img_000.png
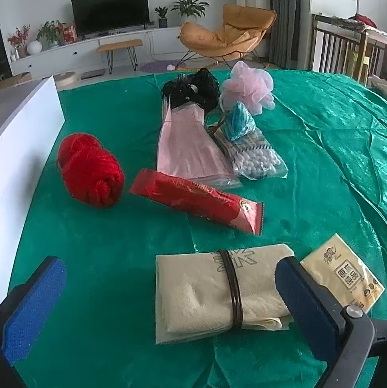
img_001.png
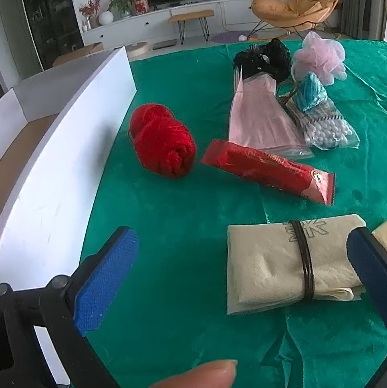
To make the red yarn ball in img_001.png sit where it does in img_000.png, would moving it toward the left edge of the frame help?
yes
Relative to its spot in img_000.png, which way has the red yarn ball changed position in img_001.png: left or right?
right
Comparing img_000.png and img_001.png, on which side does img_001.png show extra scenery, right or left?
left
